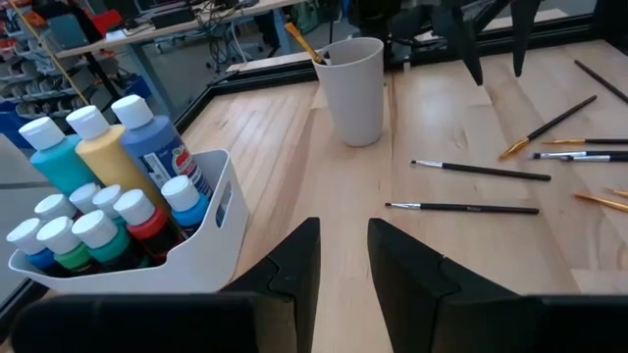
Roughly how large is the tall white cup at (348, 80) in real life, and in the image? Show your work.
Actual size ≈ 13.2 cm
Edges: (348, 39), (348, 144)
Size in pixels = 144 - 39 = 105 px
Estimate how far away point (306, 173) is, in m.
0.417
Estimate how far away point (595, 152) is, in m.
0.327
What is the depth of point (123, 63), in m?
3.124
